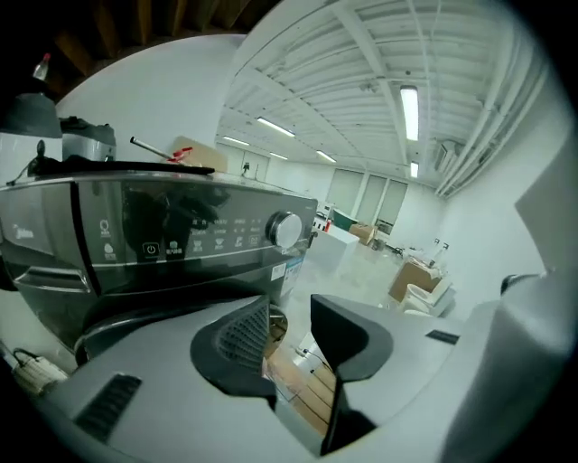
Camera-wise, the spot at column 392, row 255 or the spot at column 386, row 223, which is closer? the spot at column 392, row 255
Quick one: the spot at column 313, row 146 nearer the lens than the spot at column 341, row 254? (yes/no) no
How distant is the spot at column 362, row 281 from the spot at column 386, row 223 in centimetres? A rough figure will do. 411 cm
